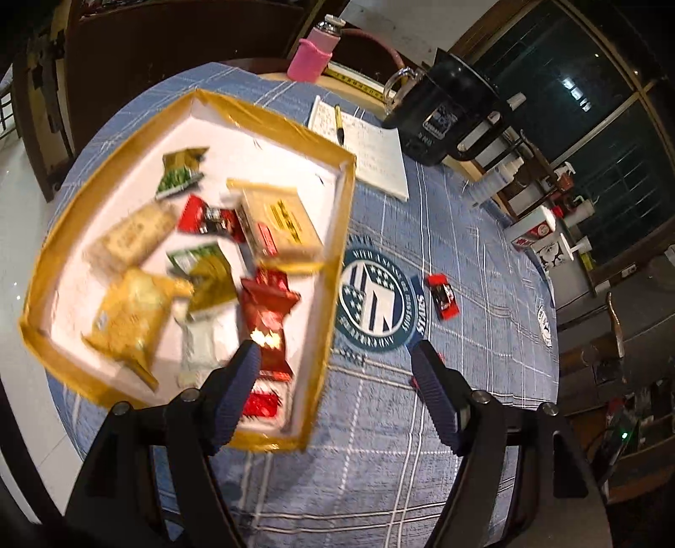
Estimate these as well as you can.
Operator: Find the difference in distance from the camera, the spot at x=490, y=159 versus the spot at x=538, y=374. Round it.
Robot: The spot at x=490, y=159 sits 79 centimetres further back.
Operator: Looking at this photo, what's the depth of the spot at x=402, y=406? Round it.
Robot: That's 23 centimetres.
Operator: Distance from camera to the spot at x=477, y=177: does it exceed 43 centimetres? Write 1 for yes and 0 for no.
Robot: 1
